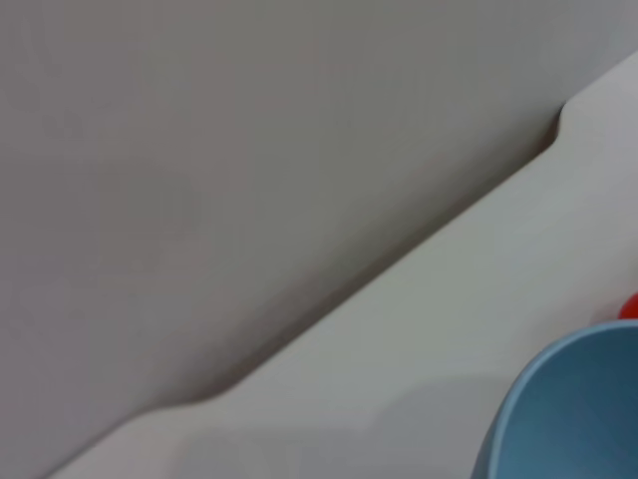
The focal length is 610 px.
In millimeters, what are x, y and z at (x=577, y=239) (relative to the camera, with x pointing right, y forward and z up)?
(174, 401, 2)

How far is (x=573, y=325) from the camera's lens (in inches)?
14.19

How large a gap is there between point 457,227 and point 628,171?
0.436 feet

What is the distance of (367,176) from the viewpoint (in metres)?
0.37

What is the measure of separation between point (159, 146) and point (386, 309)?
184mm

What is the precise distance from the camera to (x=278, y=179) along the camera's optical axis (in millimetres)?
318

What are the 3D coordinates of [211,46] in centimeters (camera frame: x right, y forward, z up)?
(-4.0, 24.3, 7.8)

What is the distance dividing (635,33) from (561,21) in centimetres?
13.8

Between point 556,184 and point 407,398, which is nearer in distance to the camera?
point 407,398

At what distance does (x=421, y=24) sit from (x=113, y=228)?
0.19 m

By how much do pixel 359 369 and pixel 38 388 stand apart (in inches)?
6.68

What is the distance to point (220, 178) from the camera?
0.29 m

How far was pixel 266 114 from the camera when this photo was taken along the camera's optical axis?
0.933 ft

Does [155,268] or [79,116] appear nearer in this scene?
[79,116]

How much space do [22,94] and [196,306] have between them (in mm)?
159

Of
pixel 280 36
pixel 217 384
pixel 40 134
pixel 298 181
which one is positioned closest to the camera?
pixel 40 134

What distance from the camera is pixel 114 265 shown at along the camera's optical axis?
280mm

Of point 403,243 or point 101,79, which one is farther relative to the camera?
point 403,243

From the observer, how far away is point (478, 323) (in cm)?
36.7

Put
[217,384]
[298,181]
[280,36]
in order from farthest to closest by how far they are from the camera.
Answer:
[217,384] → [298,181] → [280,36]

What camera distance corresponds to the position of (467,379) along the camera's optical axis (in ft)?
1.13

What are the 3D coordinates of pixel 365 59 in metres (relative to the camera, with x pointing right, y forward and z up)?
(0.027, 0.306, 0.092)

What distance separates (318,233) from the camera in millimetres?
373
